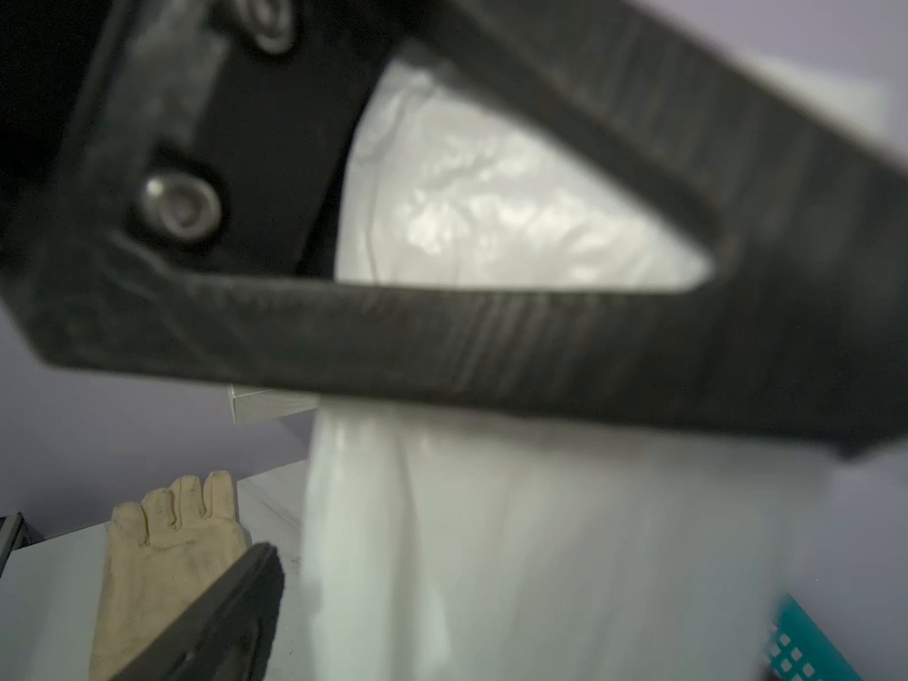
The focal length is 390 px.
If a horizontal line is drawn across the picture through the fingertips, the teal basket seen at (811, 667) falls below it.
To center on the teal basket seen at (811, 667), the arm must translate right.
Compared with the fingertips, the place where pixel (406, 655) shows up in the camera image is lower.
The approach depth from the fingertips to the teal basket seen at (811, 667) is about 9.7 centimeters.
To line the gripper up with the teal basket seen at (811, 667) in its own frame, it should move 29.3 centimeters right and 26.4 centimeters down.
